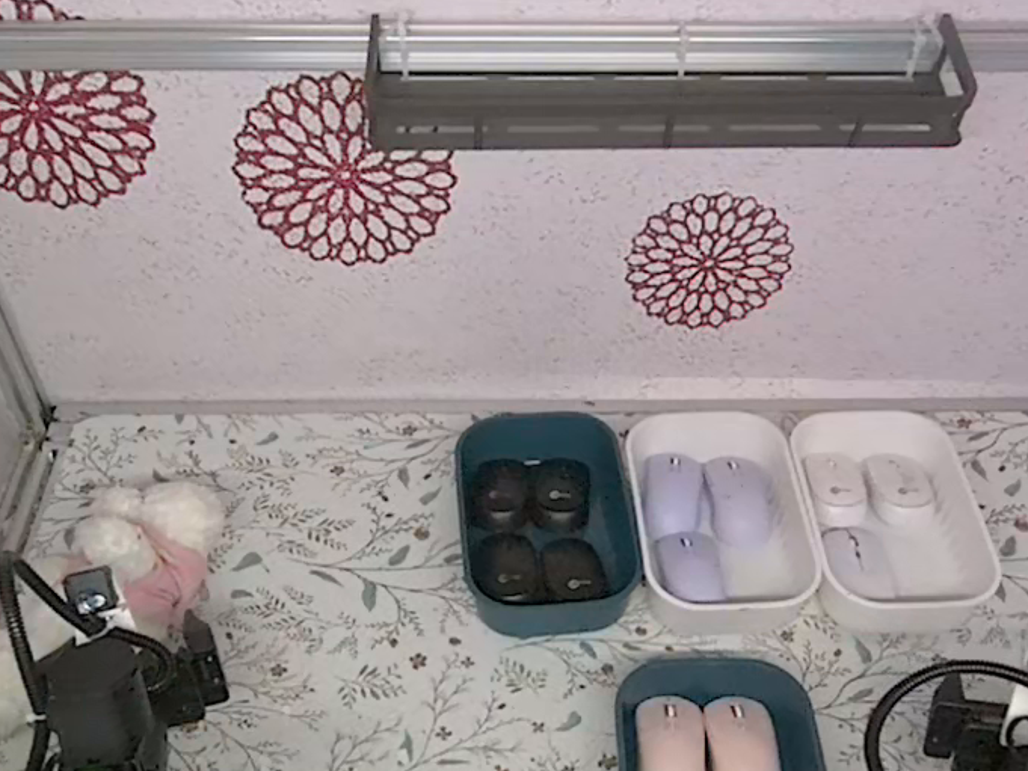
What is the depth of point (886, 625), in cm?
105.8
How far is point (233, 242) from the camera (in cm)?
111.4
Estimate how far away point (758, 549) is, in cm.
110.3
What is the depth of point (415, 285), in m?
1.163
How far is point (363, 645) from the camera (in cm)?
104.4
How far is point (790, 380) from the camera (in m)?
1.270
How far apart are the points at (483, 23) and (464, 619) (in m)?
0.524
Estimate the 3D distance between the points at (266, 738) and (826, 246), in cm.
72.2
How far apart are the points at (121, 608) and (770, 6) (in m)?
0.713
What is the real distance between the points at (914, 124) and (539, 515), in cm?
48.3
